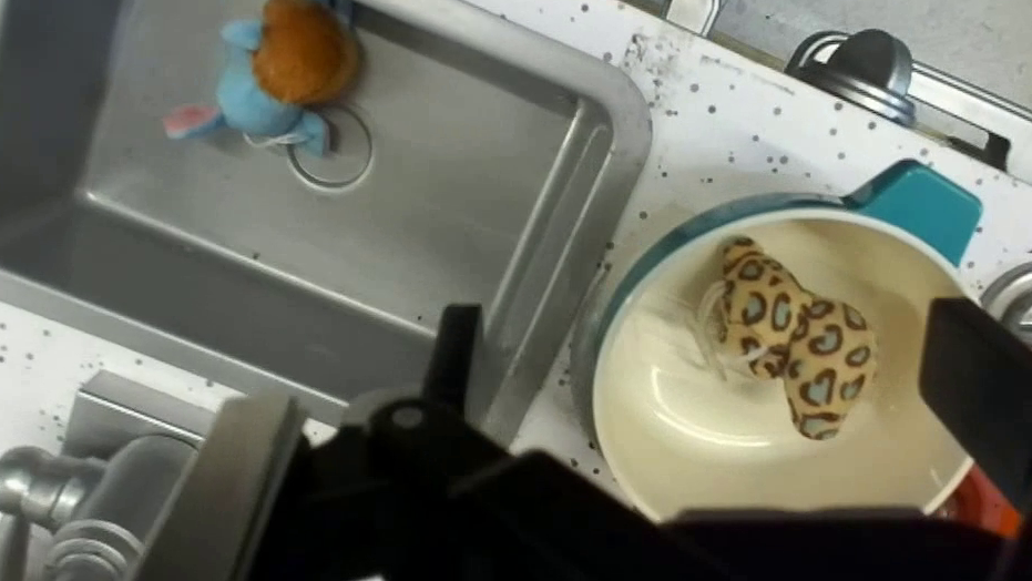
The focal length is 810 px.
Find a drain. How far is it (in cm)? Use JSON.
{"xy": [331, 171], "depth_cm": 38.6}
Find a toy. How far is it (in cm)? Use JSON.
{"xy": [292, 49], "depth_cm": 33.0}
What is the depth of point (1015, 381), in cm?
12.4
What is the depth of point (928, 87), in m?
0.425
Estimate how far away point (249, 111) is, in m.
0.341
